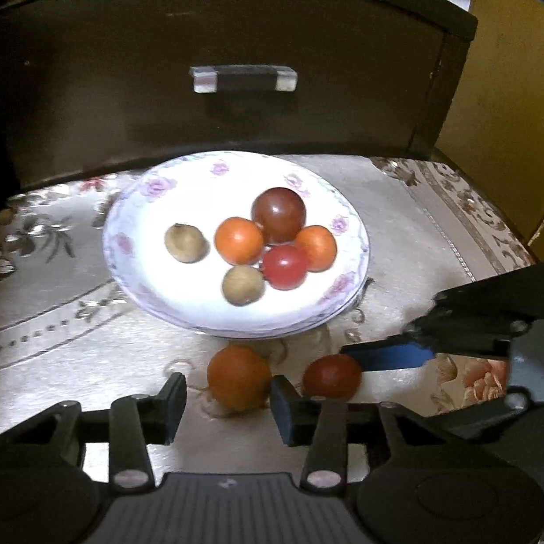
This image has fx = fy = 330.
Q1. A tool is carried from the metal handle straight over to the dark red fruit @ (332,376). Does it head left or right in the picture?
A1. Right.

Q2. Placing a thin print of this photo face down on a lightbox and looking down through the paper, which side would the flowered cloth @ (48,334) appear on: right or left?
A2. Right.

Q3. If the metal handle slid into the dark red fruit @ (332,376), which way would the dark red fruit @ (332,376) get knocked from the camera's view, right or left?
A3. Right.

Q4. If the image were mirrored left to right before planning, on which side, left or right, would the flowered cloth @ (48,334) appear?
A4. Right.

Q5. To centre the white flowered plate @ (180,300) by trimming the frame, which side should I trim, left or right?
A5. Right.

